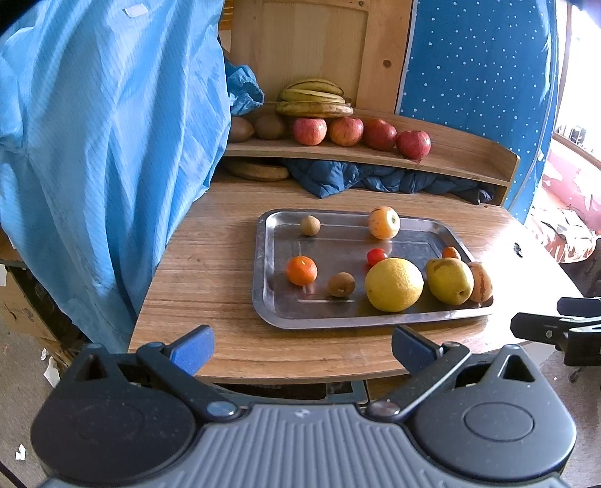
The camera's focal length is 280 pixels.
the depth at pixel (268, 23)? Tell me briefly.
The image puts pixel (268, 23) at a depth of 385 millimetres.
in the picture how much farther away pixel (519, 118) is than pixel (316, 213)
Use a full sentence.
Seen from the camera, pixel (519, 118) lies further off than pixel (316, 213) by about 85 millimetres.
What's the range from the camera to pixel (121, 288)? Tell me briefly.
Measured from the camera, pixel (121, 288) is 320 millimetres away.
For this image, is pixel (202, 298) less than 200 millimetres away from the camera? (Y/N)
N
